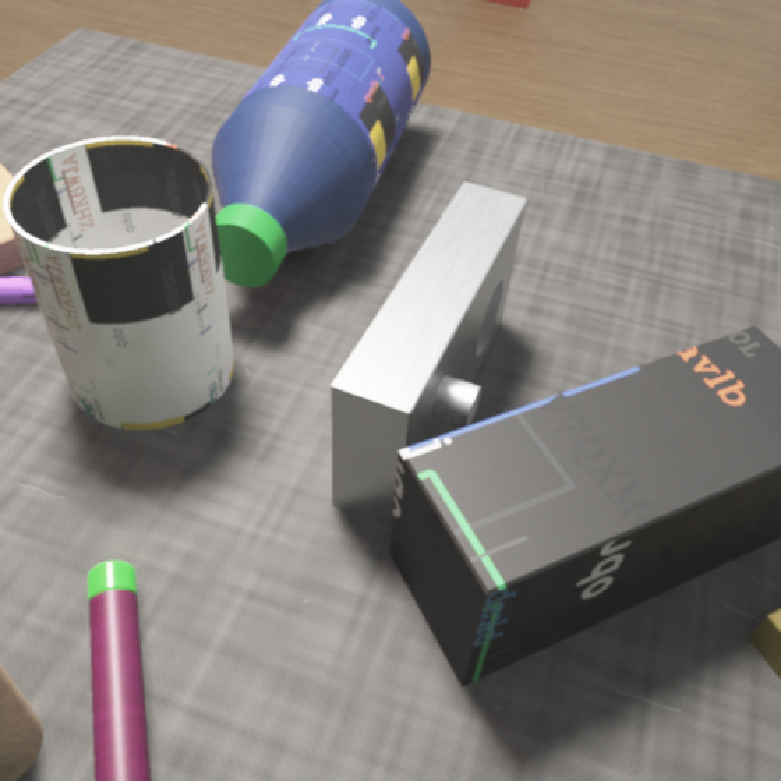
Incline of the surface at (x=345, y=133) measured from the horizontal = 45 degrees
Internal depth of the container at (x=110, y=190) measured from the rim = 7.6 cm
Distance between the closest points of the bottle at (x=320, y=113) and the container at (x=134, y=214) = 0.5 cm
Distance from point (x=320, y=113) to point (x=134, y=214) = 8.4 cm
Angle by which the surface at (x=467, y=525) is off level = 0 degrees
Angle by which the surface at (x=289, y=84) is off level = 7 degrees
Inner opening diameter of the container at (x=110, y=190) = 6.1 cm
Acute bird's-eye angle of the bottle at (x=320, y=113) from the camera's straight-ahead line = 12 degrees
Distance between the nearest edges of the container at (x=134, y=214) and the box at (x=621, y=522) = 9.1 cm
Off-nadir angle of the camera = 42 degrees
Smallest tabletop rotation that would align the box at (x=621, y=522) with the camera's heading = 61 degrees
